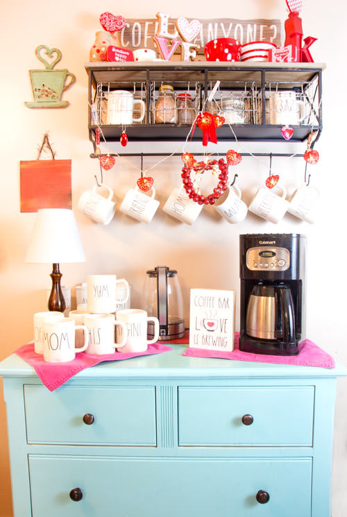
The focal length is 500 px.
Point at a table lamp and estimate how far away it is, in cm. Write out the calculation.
Location: (55, 247)
Opposite edges: (55, 208), (56, 309)
Apparent span = sqrt((56 - 55)^2 + (309 - 208)^2) = 101 px
True span: about 32.3 cm
Distance = focal length * true span / apparent span = 500 * 32.3 / 101 = 159.9 cm
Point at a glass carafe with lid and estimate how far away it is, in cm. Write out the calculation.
Location: (164, 302)
Opposite edges: (158, 266), (170, 338)
Apparent span = sqrt((170 - 158)^2 + (338 - 266)^2) = 73 px
True span: about 24.8 cm
Distance = focal length * true span / apparent span = 500 * 24.8 / 73 = 169.9 cm
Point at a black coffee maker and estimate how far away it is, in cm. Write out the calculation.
Location: (271, 293)
Opposite edges: (271, 354), (273, 234)
Apparent span = sqrt((273 - 271)^2 + (354 - 234)^2) = 120 px
True span: about 35.8 cm
Distance = focal length * true span / apparent span = 500 * 35.8 / 120 = 149.2 cm
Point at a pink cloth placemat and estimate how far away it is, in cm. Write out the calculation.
Location: (77, 364)
Opposite edges: (32, 367), (171, 349)
Apparent span = sqrt((171 - 32)^2 + (367 - 349)^2) = 140 px
True span: about 39.3 cm
Distance = focal length * true span / apparent span = 500 * 39.3 / 140 = 140.4 cm
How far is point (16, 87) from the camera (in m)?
1.842
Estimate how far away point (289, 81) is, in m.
1.737
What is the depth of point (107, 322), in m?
1.494
